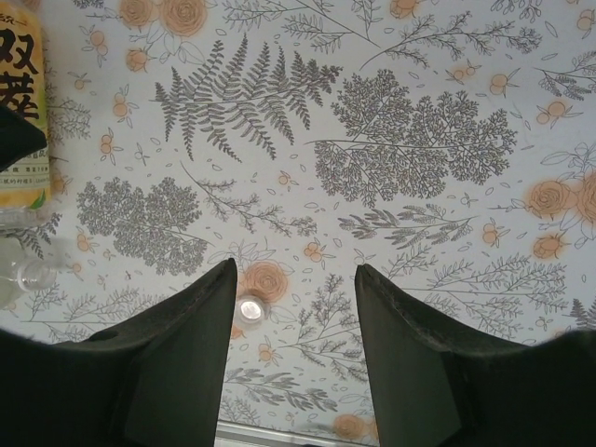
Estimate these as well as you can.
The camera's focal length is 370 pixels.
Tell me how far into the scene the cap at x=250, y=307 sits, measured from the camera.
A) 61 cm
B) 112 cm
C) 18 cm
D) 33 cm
D

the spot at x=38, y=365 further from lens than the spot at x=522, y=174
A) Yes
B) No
B

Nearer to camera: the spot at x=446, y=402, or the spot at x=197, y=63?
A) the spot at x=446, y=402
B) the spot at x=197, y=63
A

